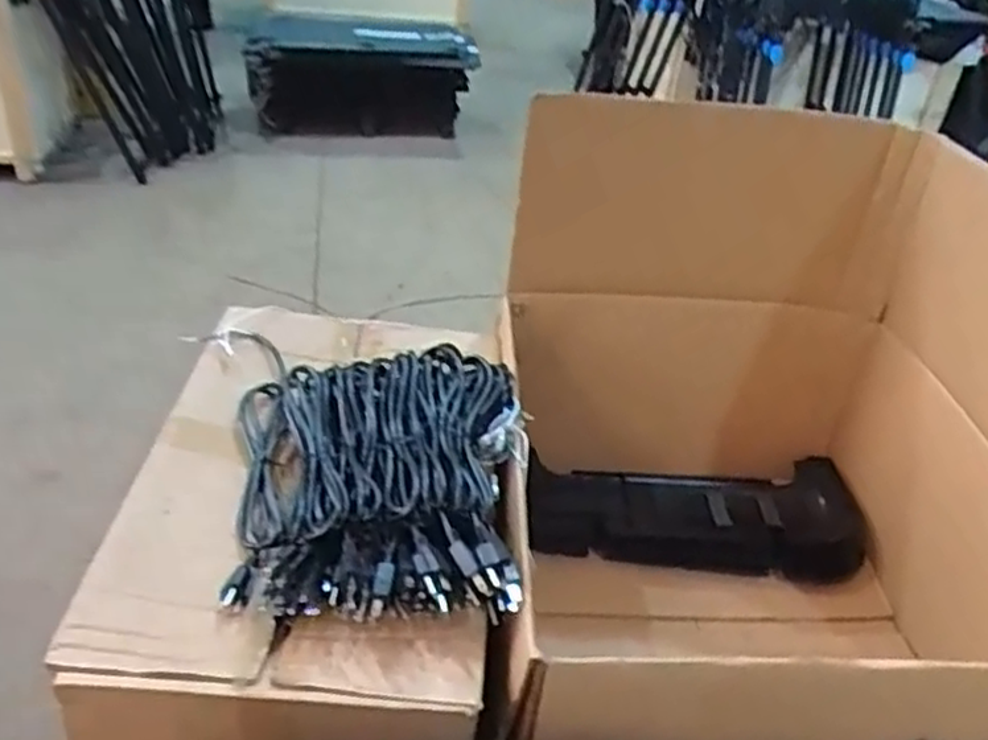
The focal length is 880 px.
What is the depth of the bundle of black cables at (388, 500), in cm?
85.8
